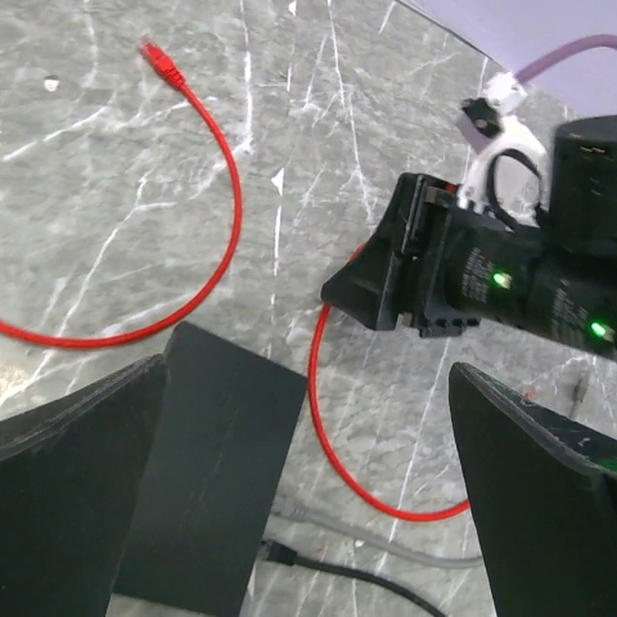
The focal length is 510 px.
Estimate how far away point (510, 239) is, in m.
0.289
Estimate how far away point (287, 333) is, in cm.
39.2
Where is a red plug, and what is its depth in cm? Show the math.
Location: (157, 58)
Edges: (142, 44), (185, 87)
Apparent size = √((185 - 142)² + (87 - 44)²) = 61 px
Real size ≈ 4.4 cm
Distance = focal length · real size / apparent size = 510 · 4.4 / 61 = 36.8 cm
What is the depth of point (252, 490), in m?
0.322
